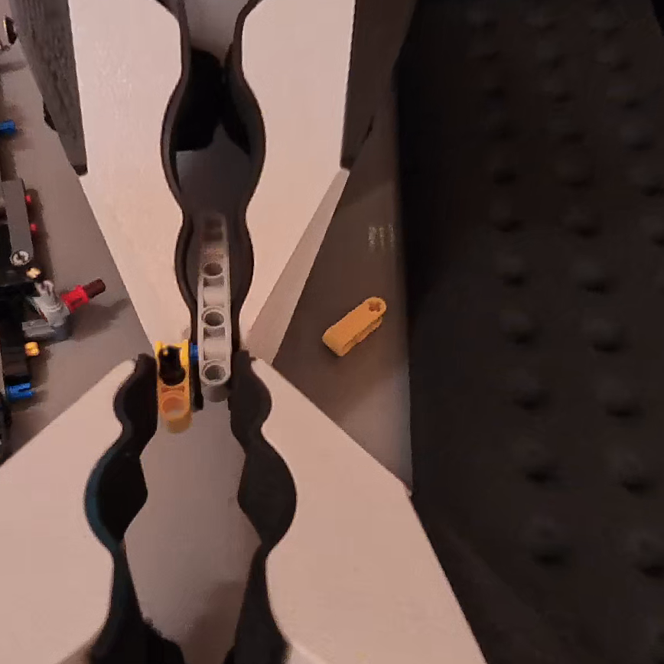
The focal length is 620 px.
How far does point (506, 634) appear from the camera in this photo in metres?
0.075

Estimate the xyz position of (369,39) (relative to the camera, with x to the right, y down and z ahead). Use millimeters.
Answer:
(5, -63, 157)

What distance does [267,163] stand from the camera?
15.3cm

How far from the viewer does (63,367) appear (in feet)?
0.644

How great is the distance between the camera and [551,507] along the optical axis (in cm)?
16.6

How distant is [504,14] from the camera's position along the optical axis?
0.966 ft

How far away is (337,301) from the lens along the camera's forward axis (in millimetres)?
226

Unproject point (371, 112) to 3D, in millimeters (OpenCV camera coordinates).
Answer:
(6, -48, 157)

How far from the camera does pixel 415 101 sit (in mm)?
269

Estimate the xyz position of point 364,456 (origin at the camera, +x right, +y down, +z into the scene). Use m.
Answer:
(0.005, 0.023, 0.109)

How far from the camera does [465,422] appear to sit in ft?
0.590

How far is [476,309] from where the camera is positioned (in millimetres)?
202
